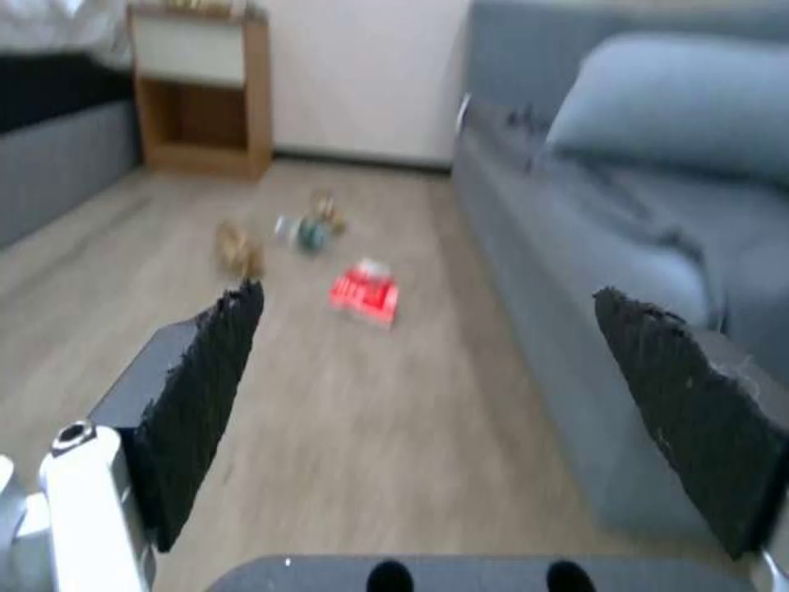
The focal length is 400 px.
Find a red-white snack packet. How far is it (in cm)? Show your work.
Location: (366, 290)
Opposite edges: (337, 278), (398, 300)
Size in pixels = sqrt((398 - 337)**2 + (300 - 278)**2) = 65 px
Real size ~ 15.2 cm
Distance = focal length * real size / size in pixels = 400 * 15.2 / 65 = 93.5 cm
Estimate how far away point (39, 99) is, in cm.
108.5
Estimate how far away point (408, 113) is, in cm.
177.1
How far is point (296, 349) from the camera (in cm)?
79.7
